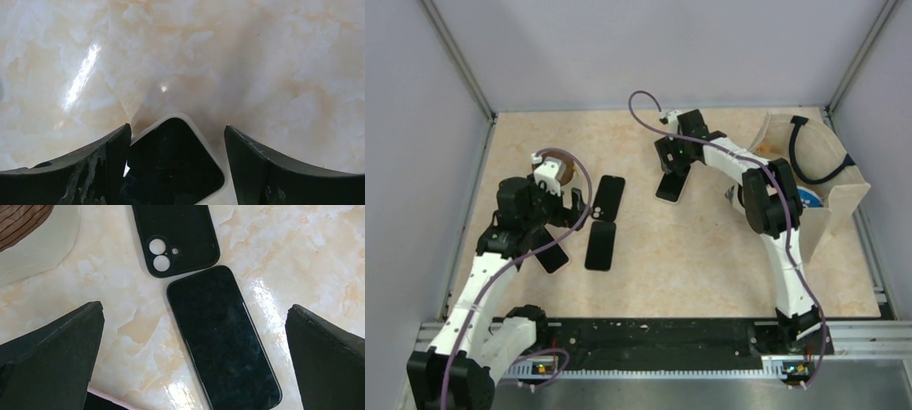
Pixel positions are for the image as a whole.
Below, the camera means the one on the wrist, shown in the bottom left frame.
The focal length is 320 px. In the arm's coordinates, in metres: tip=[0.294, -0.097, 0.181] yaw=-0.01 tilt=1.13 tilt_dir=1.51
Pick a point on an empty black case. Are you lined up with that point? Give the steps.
Empty black case: pixel (168, 206)
Going straight down, the gripper lands at: (171, 334)
Offset right in the picture ~ -0.005 m
Offset up in the picture ~ 0.132 m
Picture right, in the arm's axes = (cos(yaw), sin(yaw)) = (cos(-0.01), sin(-0.01)) = (1.000, -0.010)
Picture up, in the arm's axes = (-sin(yaw), cos(yaw)) = (0.010, 1.000)
Move = offset right * picture right + offset up * picture up = -0.005 * (1.000, -0.010) + 0.132 * (0.010, 1.000) = (-0.004, 0.132) m
Goal = tip + move = (0.294, -0.097) + (-0.004, 0.132) = (0.290, 0.035) m
Length of the move = sqrt((-0.004)**2 + 0.132**2) = 0.132 m
Lined up (within 0.02 m)? 0.132 >= 0.02, so no
